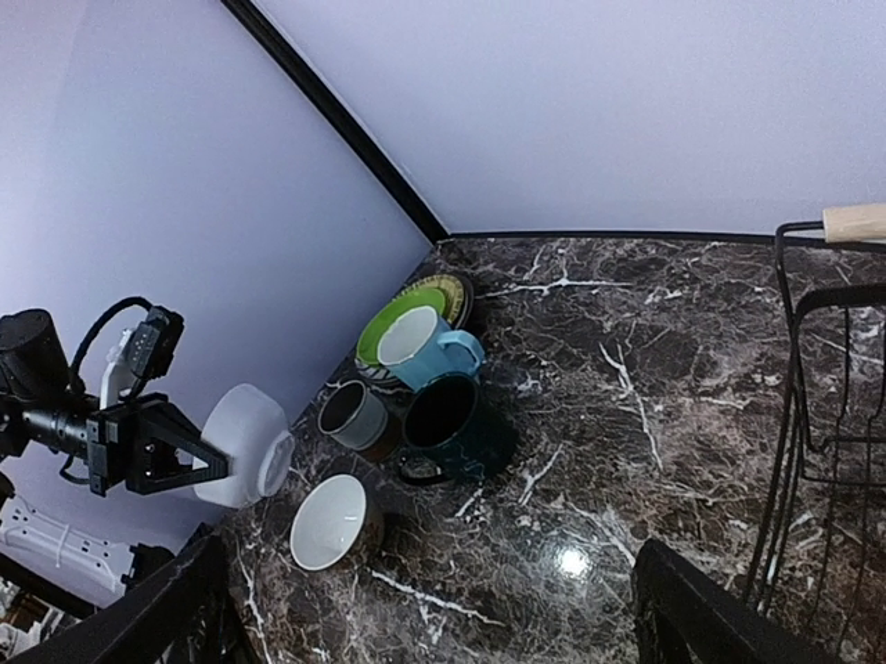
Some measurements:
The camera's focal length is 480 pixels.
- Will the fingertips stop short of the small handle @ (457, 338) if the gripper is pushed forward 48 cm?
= no
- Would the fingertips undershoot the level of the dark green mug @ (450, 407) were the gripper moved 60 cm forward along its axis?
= no
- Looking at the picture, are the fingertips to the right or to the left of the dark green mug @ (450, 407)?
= left
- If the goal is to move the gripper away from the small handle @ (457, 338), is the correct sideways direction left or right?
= left
